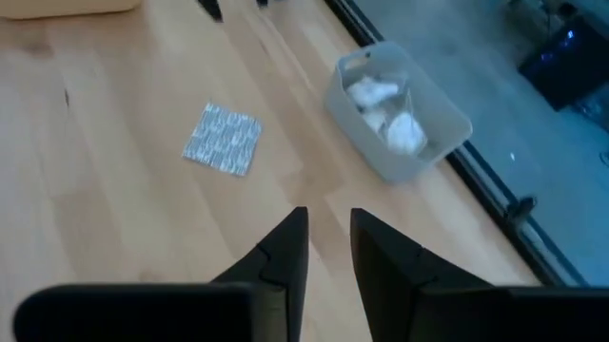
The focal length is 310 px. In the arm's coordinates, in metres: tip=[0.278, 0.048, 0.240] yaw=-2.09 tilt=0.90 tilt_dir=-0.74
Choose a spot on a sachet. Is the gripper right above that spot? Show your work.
Sachet: at (222, 140)
Where the gripper would land: (249, 302)
Offset right in the image ~ -0.053 m
Offset up in the image ~ 0.198 m
Image right, in the arm's axes = (cos(yaw), sin(yaw)) = (cos(-2.09), sin(-2.09)) = (-0.496, -0.868)
Image up, in the arm's axes = (-sin(yaw), cos(yaw)) = (0.868, -0.496)
Move = offset right * image right + offset up * image up = -0.053 * (-0.496, -0.868) + 0.198 * (0.868, -0.496) = (0.198, -0.052) m
Target = tip + move = (0.278, 0.048) + (0.198, -0.052) = (0.476, -0.004) m
Length of the move = sqrt(0.198**2 + (-0.052)**2) = 0.205 m
Lined up (within 0.02 m)? 0.205 >= 0.02, so no
